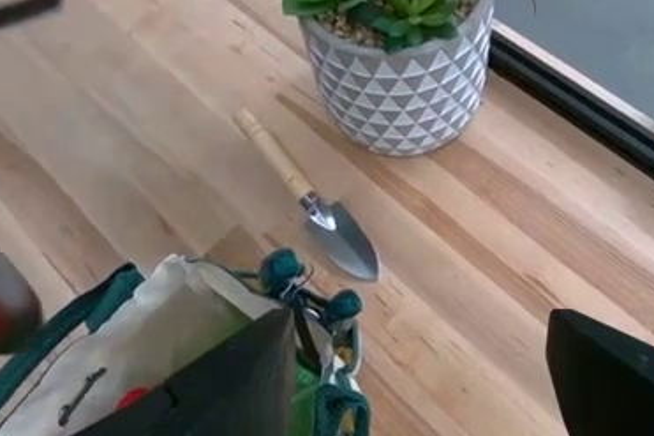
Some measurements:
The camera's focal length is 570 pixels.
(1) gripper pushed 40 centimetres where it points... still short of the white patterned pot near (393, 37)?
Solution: No.
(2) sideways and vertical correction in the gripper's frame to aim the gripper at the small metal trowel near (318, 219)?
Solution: Shift 56 millimetres left and 88 millimetres down.
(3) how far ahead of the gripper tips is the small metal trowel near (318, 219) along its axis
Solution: Something like 314 millimetres.
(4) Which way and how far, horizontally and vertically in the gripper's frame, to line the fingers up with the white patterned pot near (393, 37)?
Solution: Shift 1 millimetre left and 44 millimetres up.
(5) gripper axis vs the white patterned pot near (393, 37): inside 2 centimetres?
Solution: No.
